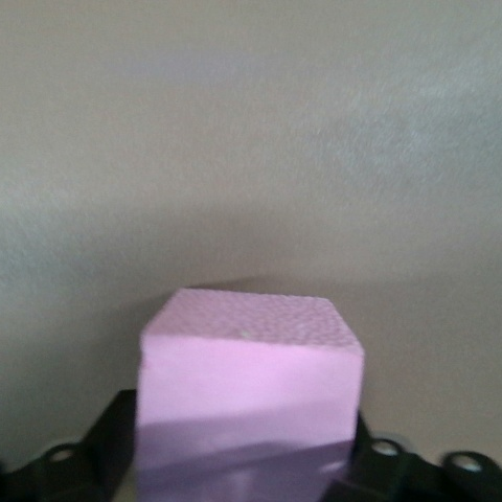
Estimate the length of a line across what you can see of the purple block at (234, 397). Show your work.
Actual span ~ 5.7 cm
Opposite edges: (138, 394), (358, 403)
Apparent span = sqrt((358 - 138)**2 + (403 - 394)**2) = 220 px
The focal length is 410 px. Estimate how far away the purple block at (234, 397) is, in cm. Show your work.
Distance from the camera = focal length * actual span / apparent span = 410 * 5.7 / 220 = 10.6 cm
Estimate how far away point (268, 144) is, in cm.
15.5
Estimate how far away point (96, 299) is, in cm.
16.2
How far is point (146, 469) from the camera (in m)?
0.108
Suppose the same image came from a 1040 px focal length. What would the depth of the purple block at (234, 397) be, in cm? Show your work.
Distance from the camera = focal length * actual span / apparent span = 1040 * 5.7 / 220 = 26.9 cm
